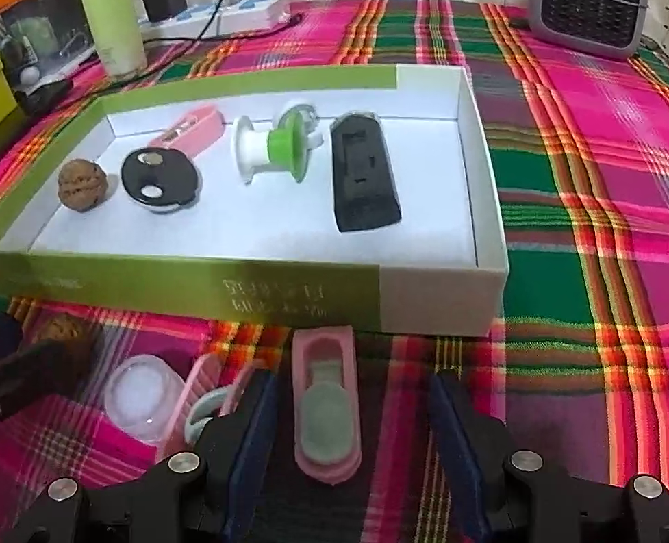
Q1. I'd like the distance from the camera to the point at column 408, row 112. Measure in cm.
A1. 23

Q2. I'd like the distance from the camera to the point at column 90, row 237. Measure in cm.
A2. 20

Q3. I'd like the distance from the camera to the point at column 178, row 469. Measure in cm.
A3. 7

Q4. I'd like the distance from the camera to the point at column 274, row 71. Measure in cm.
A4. 22

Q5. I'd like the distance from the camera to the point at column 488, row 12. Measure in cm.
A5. 39

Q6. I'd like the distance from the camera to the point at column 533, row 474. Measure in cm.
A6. 7

